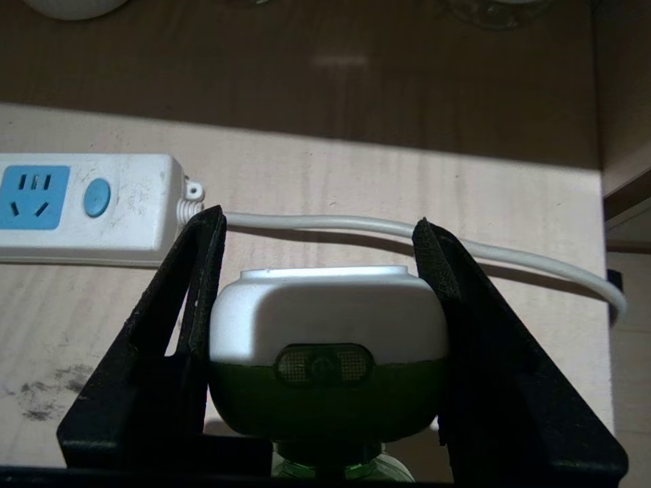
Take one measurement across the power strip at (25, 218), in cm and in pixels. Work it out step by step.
Real size ≈ 5.5 cm
Edge pixels: (25, 262), (26, 154)
Apparent size = √((26 - 25)² + (262 - 154)²) = 108 px
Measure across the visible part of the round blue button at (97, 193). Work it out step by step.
Real size ≈ 1.9 cm
Edge pixels: (90, 216), (103, 179)
Apparent size = √((103 - 90)² + (216 - 179)²) = 39 px
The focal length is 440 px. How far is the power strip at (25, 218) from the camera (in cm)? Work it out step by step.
Depth = focal length · real size / apparent size = 440 · 5.5 / 108 = 22.4 cm
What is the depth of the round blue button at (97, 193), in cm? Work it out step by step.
Depth = focal length · real size / apparent size = 440 · 1.9 / 39 = 21.4 cm
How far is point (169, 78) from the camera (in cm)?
26.5
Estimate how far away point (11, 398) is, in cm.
21.7
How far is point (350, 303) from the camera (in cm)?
7.9
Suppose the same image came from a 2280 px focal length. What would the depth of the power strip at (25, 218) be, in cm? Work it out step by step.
Depth = focal length · real size / apparent size = 2280 · 5.5 / 108 = 116.1 cm
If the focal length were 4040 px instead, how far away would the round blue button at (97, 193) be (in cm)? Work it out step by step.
Depth = focal length · real size / apparent size = 4040 · 1.9 / 39 = 196.8 cm
